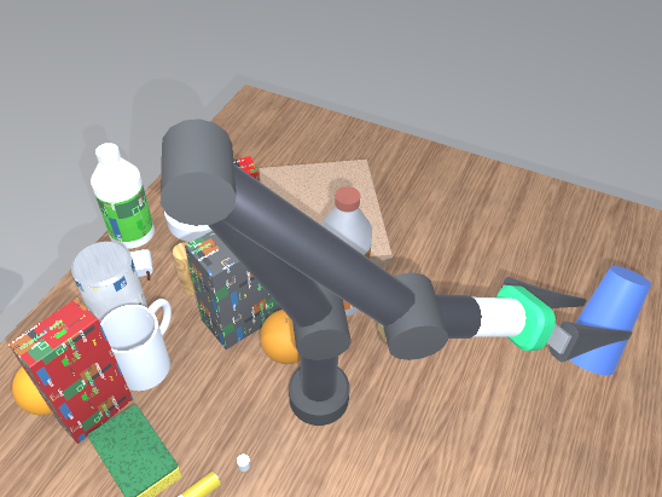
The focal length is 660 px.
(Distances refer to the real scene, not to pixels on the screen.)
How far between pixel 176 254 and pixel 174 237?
129mm

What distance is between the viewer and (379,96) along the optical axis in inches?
95.65

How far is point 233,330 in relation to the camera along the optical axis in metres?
0.85

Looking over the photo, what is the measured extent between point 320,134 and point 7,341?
59.8 cm

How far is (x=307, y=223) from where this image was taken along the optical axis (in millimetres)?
545

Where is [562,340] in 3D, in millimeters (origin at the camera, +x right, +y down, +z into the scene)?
(235, 93, 669)

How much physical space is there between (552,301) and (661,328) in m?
0.24

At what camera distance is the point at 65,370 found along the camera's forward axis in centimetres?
68.6

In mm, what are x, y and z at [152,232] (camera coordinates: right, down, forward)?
(-269, -24, 992)

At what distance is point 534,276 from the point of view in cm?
95.6

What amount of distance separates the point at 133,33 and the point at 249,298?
2.20 metres

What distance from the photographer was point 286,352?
0.81 metres

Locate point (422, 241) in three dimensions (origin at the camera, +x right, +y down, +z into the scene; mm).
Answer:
(138, -11, 997)

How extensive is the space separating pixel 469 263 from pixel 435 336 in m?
0.39

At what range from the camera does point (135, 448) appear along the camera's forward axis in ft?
2.42

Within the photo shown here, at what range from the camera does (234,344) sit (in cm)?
86.8

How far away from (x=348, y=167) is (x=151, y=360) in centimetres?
45.2

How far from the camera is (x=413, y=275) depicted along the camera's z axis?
2.040 feet
